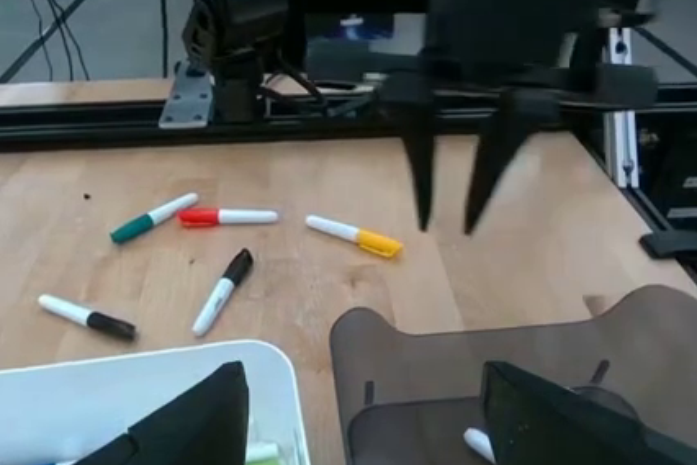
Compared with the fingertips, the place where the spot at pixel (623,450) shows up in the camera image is lower.
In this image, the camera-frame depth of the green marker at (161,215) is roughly 46.3 cm.
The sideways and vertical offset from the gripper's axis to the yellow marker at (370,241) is 3.6 cm right and 5.5 cm down.
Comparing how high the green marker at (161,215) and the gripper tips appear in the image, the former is higher.
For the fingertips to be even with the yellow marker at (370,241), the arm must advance 31.8 cm.
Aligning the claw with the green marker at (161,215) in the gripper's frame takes 14.3 cm left and 4.2 cm down.
